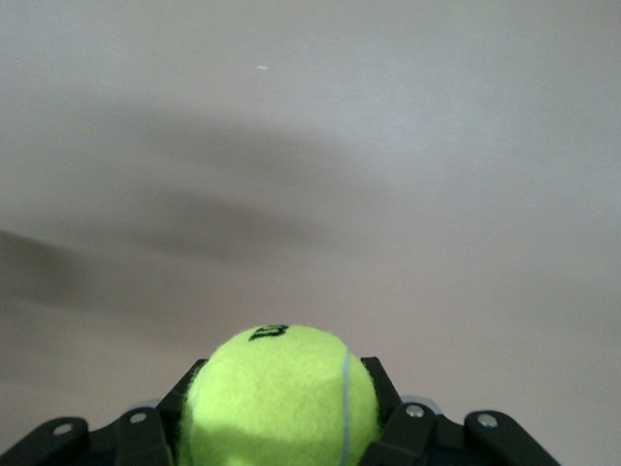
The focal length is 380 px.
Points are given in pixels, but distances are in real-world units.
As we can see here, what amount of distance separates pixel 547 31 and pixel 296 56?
258 millimetres

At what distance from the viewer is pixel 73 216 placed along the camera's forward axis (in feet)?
1.45

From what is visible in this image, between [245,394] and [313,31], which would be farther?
[313,31]

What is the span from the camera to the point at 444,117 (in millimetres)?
406

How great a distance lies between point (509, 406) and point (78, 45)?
68.4 centimetres

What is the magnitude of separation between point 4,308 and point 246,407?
1.690 feet

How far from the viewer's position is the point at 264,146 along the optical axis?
416 mm

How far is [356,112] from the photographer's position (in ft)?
1.33

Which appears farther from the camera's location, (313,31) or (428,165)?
(428,165)

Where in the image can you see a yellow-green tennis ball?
[281, 398]

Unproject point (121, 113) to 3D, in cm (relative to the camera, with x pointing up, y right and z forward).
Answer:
(13.3, -20.9, 40.8)

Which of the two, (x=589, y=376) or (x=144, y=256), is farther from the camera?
(x=589, y=376)

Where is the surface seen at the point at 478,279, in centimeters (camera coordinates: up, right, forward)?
(-5.5, 20.3, 45.8)

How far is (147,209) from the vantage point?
1.436ft

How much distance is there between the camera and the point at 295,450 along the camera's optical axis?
0.384 feet

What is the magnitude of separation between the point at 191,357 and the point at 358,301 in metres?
0.23

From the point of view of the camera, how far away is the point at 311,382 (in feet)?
0.42

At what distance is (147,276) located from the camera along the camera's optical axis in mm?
461
